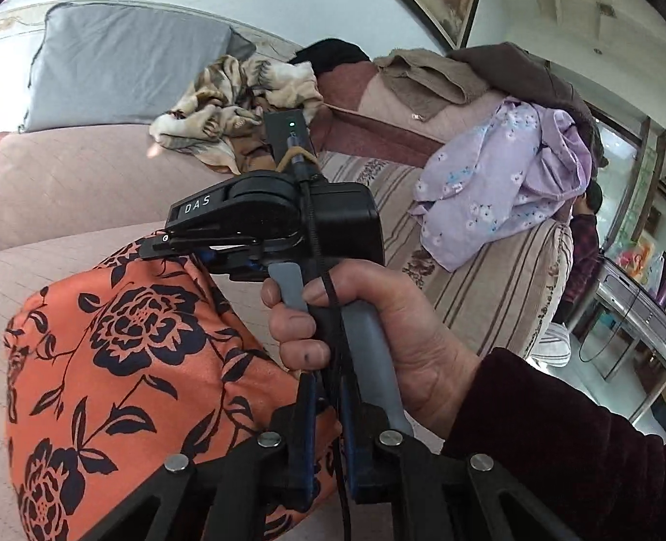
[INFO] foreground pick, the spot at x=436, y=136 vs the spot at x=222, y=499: The spot at x=222, y=499.
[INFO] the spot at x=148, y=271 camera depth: 18.0 centimetres.
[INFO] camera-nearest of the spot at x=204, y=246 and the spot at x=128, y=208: The spot at x=204, y=246.
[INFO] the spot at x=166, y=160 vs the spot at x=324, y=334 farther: The spot at x=166, y=160.
